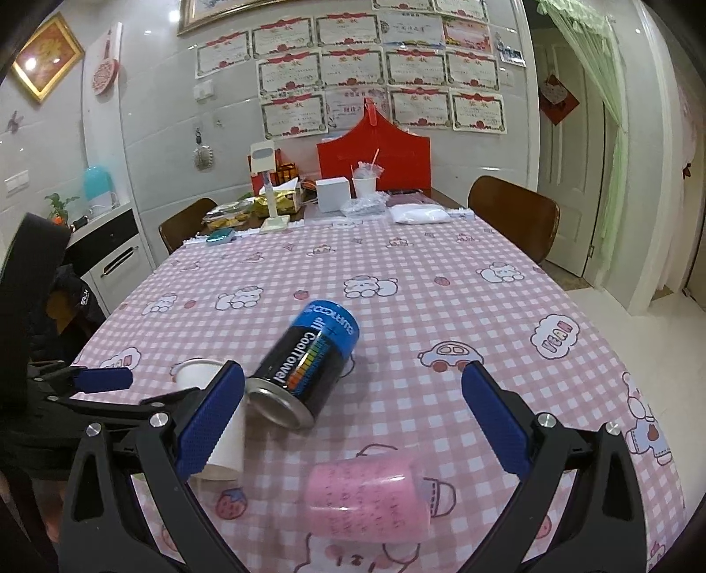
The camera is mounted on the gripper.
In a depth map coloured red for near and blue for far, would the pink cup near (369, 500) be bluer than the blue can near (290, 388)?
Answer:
No
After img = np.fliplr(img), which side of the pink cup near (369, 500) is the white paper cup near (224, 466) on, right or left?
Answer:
Right
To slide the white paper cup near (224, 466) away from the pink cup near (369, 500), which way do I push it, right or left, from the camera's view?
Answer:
Left
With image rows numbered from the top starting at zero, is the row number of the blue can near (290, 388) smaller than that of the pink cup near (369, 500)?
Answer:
Yes
